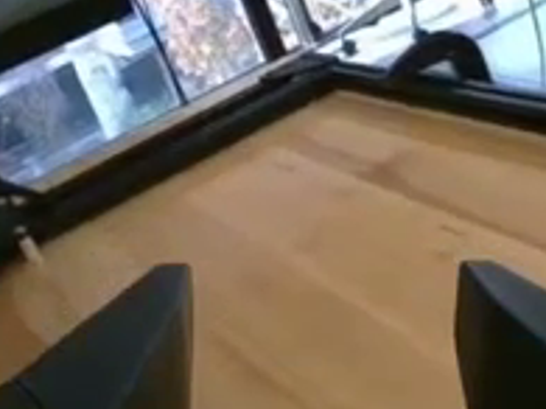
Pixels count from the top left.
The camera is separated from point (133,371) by 7.6 cm.
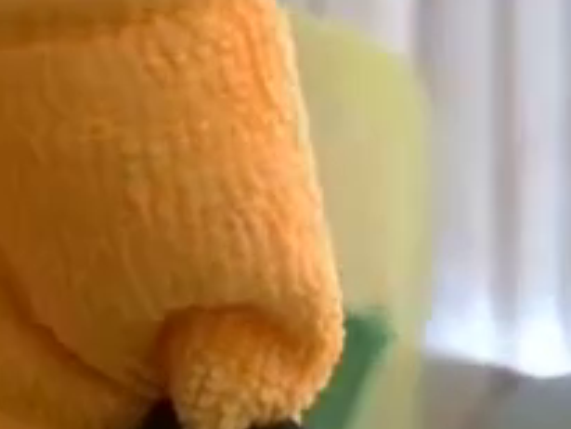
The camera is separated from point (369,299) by 30.3 cm.
